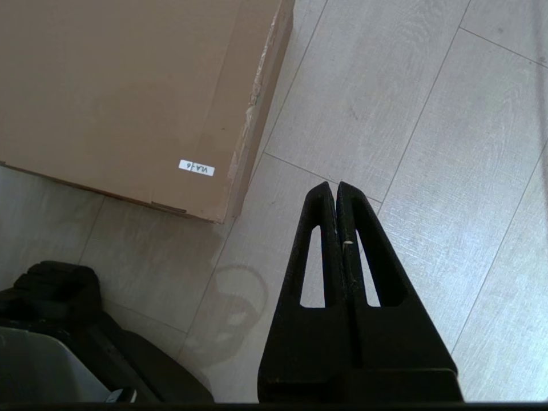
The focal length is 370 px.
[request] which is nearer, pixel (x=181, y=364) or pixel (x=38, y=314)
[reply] Pixel (x=38, y=314)
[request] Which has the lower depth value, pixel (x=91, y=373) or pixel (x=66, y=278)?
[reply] Pixel (x=91, y=373)
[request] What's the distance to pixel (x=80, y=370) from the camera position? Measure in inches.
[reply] 15 in
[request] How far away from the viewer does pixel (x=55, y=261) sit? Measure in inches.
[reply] 24 in
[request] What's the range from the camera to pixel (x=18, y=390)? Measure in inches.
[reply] 15 in
